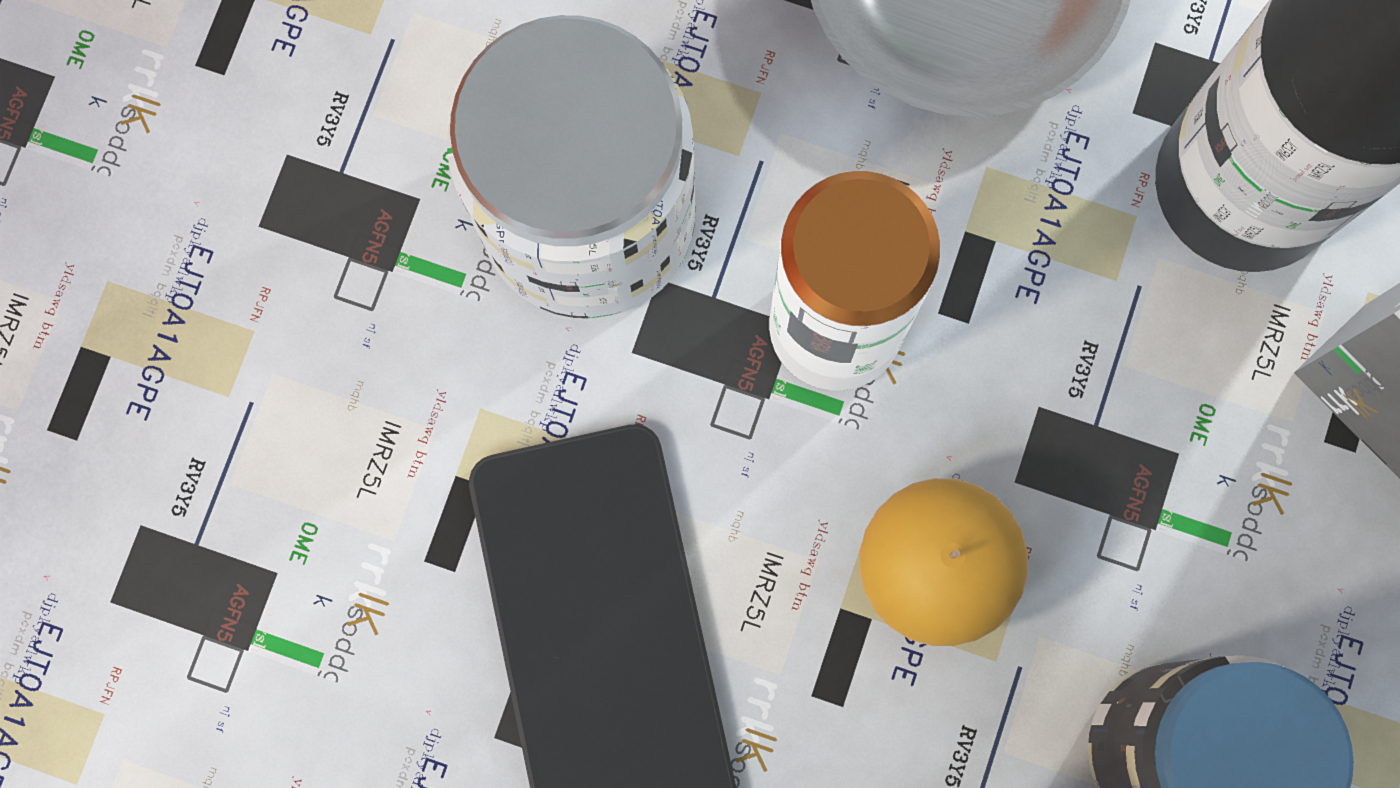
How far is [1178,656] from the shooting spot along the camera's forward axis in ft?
2.412

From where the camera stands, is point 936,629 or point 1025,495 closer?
point 936,629

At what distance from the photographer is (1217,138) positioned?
67.8 centimetres

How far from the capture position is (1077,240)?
76.3cm

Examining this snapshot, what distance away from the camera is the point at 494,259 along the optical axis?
71.9 centimetres

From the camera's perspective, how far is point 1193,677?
2.078 ft

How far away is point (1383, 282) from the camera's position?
0.760 meters

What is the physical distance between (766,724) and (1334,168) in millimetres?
293

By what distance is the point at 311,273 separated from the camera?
2.504 feet

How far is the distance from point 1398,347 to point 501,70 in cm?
32.5

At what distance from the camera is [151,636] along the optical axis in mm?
739

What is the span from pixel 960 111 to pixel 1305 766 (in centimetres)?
28.2

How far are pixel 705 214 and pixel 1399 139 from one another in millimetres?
279

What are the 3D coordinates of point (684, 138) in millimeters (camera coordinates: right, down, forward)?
(-5, -89, 663)

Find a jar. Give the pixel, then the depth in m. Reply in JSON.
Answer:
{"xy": [575, 165], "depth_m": 0.644}

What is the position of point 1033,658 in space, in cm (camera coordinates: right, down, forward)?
(12.9, 10.3, 73.5)

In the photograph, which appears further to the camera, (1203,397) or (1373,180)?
(1203,397)

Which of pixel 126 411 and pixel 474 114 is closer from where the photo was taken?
pixel 474 114
